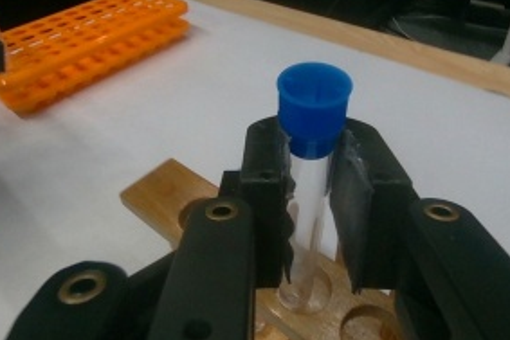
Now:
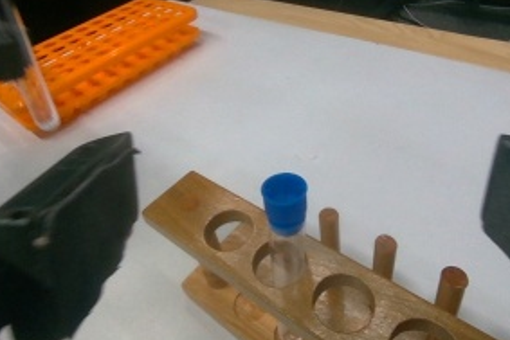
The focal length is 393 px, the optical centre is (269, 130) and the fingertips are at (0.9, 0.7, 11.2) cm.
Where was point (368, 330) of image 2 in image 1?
[324, 312]
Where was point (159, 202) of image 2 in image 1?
[137, 185]
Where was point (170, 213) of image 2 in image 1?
[147, 196]
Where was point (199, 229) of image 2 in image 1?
[174, 213]
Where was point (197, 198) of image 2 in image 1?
[174, 184]
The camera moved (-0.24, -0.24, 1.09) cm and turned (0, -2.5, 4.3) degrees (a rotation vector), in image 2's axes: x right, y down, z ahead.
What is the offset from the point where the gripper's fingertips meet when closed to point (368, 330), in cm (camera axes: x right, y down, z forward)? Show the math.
In image 1: (324, 312)
Lens distortion: small
Without the rotation = (324, 312) rotated by (0, 2.5, -4.3) degrees = (355, 308)
Parallax in y = 308 − 330 = -22 px
Pixels from centre = 308 − 130 = 178 px
Depth = (focal length × move down − pixels from centre × move ahead) / parallax = (393 × (-0.24) − 178 × 1.09) / (-22) = (-94.32 − 194.02) / (-22) = -288.34 / (-22) = 13.1 cm
Right of the camera = (x − centre x) × depth / focal length = (368 − 269) × 13.1 / 393 = 3.3 cm
Down from the camera = (y − centre y) × depth / focal length = (330 − 130) × 13.1 / 393 = 6.7 cm
Offset = (right, down, depth) − fingertips = (3.3, 6.7, 13.1) − (0.9, 0.7, 11.2) = (2.4, 6.0, 1.9) cm
Between the fingers? no
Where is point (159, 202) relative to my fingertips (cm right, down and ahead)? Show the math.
In image 1: (137, 185)
Lens distortion: small
Without the rotation = (137, 185) rotated by (0, 2.5, -4.3) degrees = (160, 193)
Parallax in y = 193 − 202 = -9 px, too small to triangulate
Depth by eye ≈ 19.6 cm
Right of the camera = (x − centre x) × depth / focal length = (159 − 269) × 19.6 / 393 = -5.5 cm
Down from the camera = (y − centre y) × depth / focal length = (202 − 130) × 19.6 / 393 = 3.6 cm
Offset = (right, down, depth) − fingertips = (-5.5, 3.6, 19.6) − (0.9, 0.7, 11.2) = (-6.4, 2.9, 8.4) cm
Between the fingers? no
